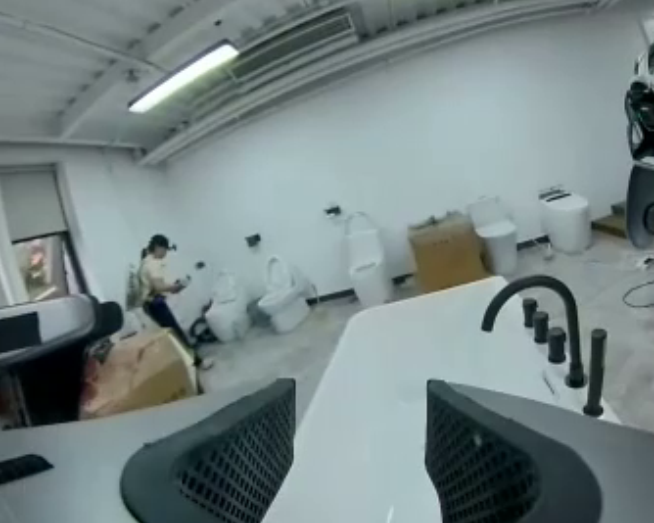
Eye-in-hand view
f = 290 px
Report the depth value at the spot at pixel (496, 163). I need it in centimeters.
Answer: around 283.5 cm
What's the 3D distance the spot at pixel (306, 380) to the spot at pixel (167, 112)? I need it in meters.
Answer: around 3.401 m
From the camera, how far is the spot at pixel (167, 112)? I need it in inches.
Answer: around 124.8 in
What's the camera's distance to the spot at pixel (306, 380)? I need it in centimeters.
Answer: around 223.0 cm
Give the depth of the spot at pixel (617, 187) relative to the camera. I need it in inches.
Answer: around 96.7 in
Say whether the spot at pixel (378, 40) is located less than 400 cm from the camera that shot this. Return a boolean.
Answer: true
